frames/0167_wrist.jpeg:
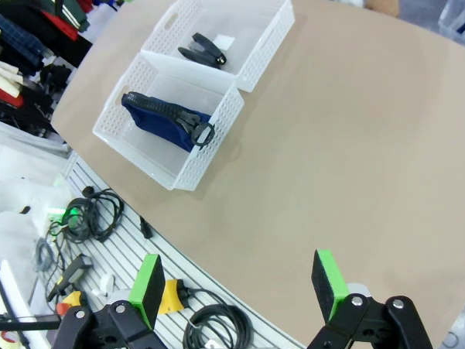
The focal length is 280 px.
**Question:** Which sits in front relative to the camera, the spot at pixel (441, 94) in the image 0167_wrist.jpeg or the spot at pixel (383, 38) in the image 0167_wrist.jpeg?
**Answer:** The spot at pixel (441, 94) in the image 0167_wrist.jpeg is the nearer one.

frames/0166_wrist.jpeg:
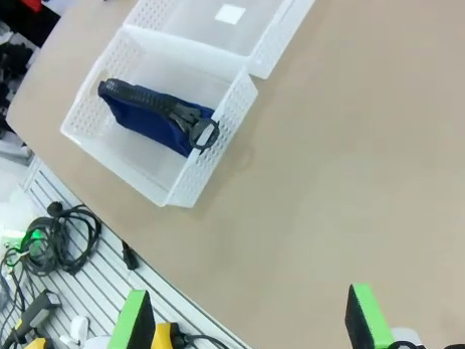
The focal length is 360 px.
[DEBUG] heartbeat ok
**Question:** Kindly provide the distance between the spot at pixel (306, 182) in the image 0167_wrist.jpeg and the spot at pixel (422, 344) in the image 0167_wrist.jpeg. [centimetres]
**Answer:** Around 37.5 centimeters, point to point.

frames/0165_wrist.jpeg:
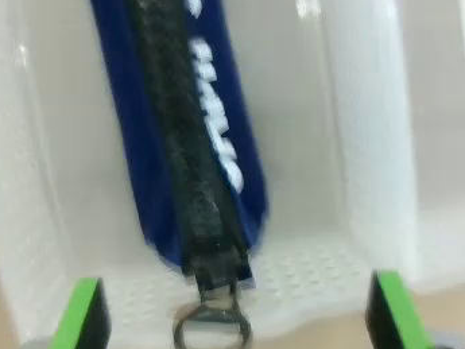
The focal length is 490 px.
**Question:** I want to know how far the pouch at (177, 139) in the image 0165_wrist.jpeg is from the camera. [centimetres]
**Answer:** I'd say 21.0 centimeters.

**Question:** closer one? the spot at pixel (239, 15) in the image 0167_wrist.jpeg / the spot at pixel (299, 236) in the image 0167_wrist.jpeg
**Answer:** The spot at pixel (299, 236) in the image 0167_wrist.jpeg is nearer the lens.

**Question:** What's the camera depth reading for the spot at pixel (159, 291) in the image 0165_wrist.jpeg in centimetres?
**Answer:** Close to 29.1 centimeters.

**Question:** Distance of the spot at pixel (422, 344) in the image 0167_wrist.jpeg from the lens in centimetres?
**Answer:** Maybe 6.4 centimeters.

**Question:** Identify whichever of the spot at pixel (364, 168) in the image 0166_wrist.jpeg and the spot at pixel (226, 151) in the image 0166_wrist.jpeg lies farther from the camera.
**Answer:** The farther one is the spot at pixel (226, 151) in the image 0166_wrist.jpeg.

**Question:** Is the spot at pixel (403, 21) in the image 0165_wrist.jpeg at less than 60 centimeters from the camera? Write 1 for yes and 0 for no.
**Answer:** 1

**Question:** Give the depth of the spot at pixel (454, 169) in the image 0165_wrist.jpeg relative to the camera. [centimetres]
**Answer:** Estimated at 31.5 centimeters.

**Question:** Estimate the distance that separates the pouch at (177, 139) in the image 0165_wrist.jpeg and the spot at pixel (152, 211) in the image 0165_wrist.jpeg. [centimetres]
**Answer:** About 7.3 centimeters, straight-line.

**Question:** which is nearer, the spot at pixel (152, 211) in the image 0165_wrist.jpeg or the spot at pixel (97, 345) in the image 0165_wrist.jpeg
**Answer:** The spot at pixel (97, 345) in the image 0165_wrist.jpeg is nearer.

